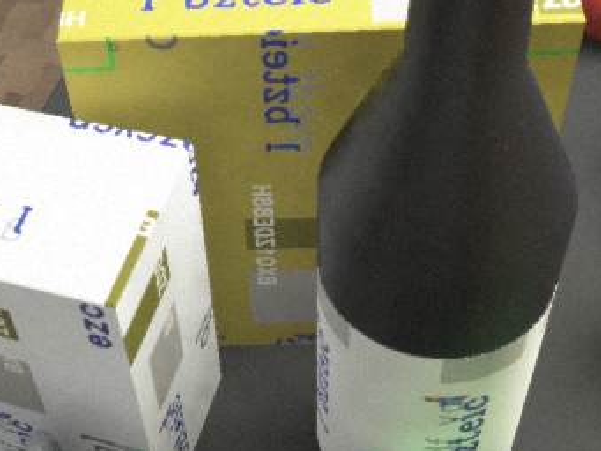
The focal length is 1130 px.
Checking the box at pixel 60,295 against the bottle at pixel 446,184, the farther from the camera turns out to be the box.
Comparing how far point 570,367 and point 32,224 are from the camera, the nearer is point 32,224.
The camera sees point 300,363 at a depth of 51.7 centimeters.
